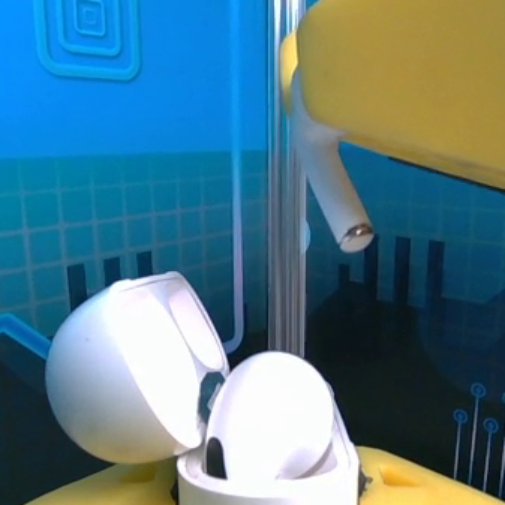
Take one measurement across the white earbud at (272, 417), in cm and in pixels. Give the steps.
Real span ≈ 1.4 cm
Edges: (210, 417), (333, 417)
Span in pixels = 333 - 210 = 123 px
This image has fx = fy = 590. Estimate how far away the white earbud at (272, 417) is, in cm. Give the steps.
Depth = focal length · real span / span in pixels = 590 · 1.4 / 123 = 6.7 cm
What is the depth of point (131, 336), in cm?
6.3
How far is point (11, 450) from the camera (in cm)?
55.6
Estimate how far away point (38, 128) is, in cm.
53.7
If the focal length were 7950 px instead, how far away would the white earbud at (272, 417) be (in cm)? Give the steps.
Depth = focal length · real span / span in pixels = 7950 · 1.4 / 123 = 90.5 cm
